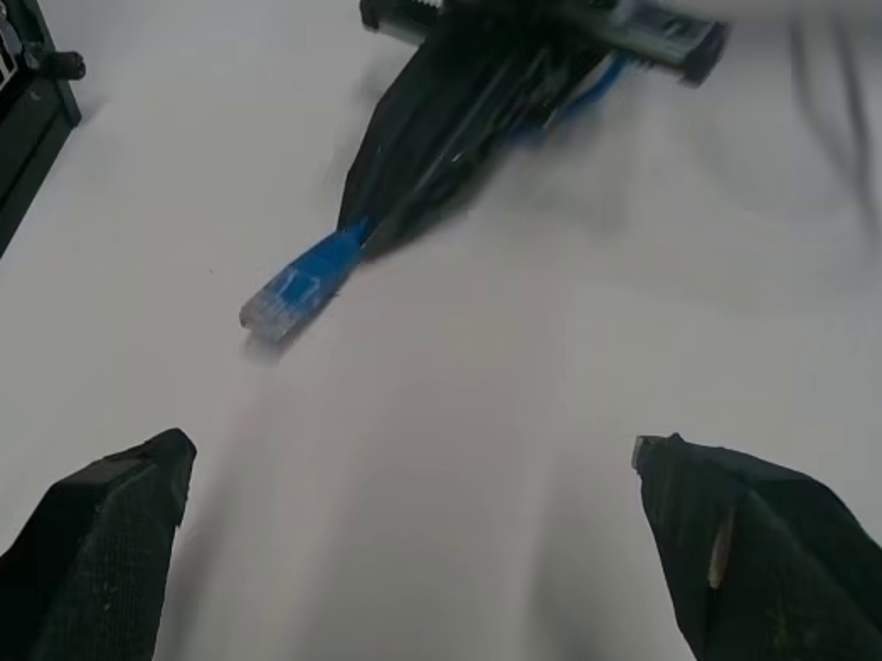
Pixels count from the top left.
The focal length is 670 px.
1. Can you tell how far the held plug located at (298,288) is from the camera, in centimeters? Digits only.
18
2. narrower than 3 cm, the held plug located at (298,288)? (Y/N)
Y
